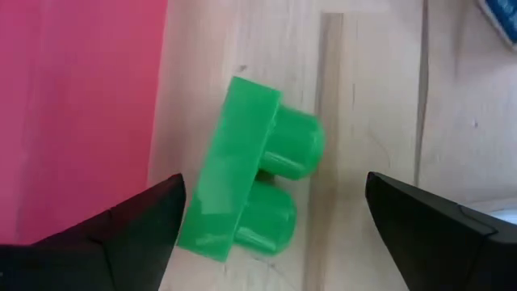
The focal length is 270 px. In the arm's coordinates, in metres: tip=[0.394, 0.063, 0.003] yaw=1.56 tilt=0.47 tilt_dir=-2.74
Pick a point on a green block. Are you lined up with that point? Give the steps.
Green block: pixel (234, 186)
Going straight down, the gripper lands at: (282, 190)
Offset right in the picture ≈ -0.013 m
Offset up in the picture ≈ 0.004 m
Picture right, in the arm's axes = (cos(yaw), sin(yaw)) = (cos(1.56), sin(1.56)) = (0.011, 1.000)
Picture up, in the arm's axes = (-sin(yaw), cos(yaw)) = (-1.000, 0.011)
Move = offset right * picture right + offset up * picture up = -0.013 * (0.011, 1.000) + 0.004 * (-1.000, 0.011) = (-0.004, -0.013) m
Target = tip + move = (0.394, 0.063) + (-0.004, -0.013) = (0.390, 0.050) m
Length of the move = sqrt((-0.004)^2 + (-0.013)^2) = 0.014 m
Lined up (within 0.02 m)? 0.014 < 0.02, so yes
